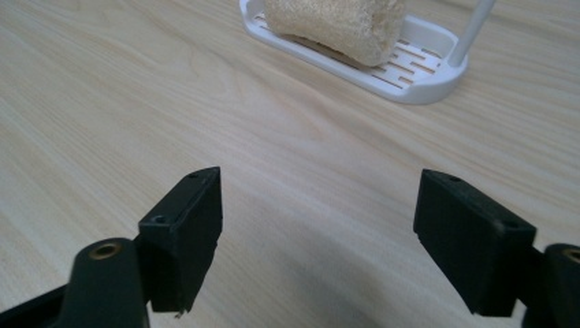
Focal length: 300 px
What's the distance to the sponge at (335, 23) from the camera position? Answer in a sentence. Measured from the camera, the sponge at (335, 23) is 16.5 cm away.
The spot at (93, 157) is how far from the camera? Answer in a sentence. As far as I can tell, the spot at (93, 157) is 16.9 cm from the camera.
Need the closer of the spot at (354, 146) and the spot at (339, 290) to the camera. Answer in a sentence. The nearer to the camera, of the spot at (354, 146) and the spot at (339, 290), is the spot at (339, 290).
